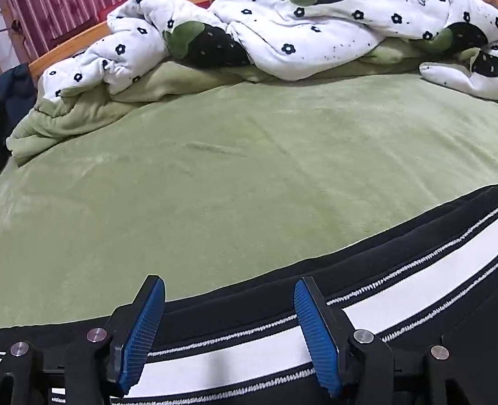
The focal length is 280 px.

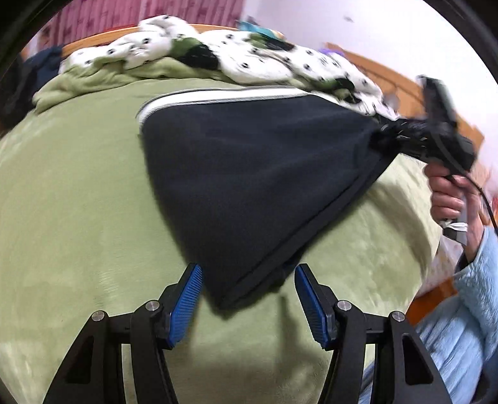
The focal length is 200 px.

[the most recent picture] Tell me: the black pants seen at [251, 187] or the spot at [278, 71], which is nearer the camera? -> It's the black pants seen at [251, 187].
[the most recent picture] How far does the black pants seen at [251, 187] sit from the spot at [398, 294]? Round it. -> Around 8 in, point to point.
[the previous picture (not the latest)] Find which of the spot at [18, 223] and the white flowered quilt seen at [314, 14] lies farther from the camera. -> Looks like the white flowered quilt seen at [314, 14].
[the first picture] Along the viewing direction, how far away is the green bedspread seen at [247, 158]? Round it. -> I'd say 14 in.
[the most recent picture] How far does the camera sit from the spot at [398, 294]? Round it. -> 6 in from the camera.
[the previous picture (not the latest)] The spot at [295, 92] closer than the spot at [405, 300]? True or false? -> false
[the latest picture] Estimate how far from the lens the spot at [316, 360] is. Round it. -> Close to 4 in.
